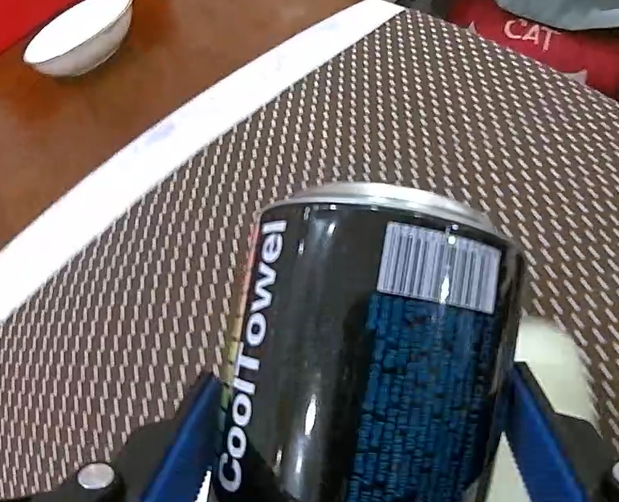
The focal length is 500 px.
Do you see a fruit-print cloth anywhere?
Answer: no
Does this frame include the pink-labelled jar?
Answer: no
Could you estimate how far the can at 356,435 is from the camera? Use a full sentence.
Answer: The can at 356,435 is at a depth of 8.3 centimeters.
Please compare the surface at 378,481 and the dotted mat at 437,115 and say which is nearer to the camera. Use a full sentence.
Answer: Of the surface at 378,481 and the dotted mat at 437,115, the lower depth value goes to the surface at 378,481.
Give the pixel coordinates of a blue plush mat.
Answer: I can't spot any blue plush mat.
